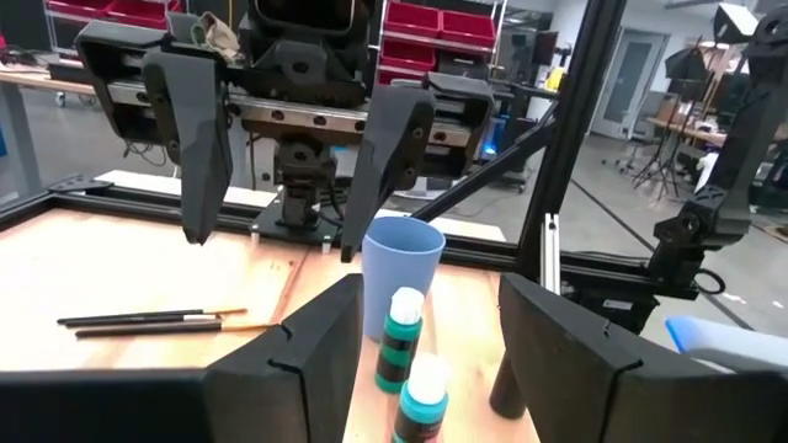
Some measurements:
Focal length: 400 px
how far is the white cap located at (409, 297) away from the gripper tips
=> approx. 23.6cm
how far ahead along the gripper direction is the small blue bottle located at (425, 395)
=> approx. 11.5cm
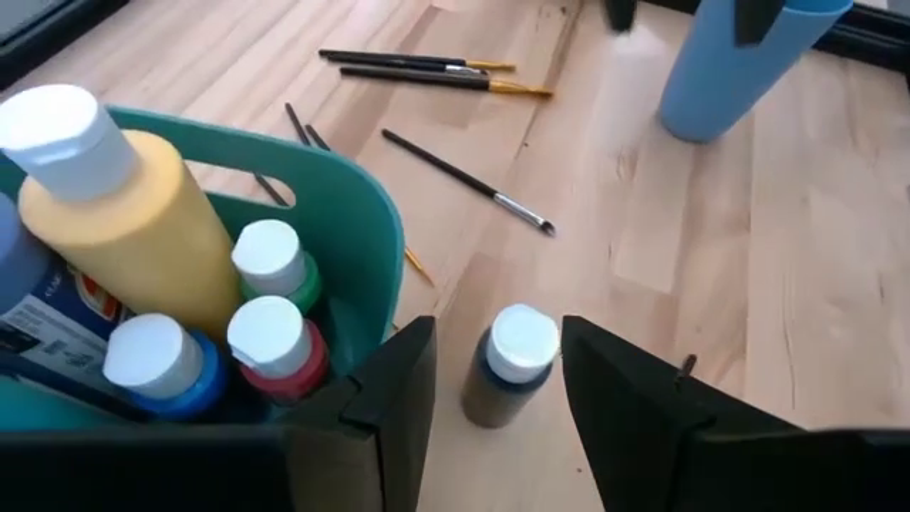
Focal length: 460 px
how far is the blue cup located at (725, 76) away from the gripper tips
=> approx. 31.8cm
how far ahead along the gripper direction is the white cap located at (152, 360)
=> approx. 4.1cm
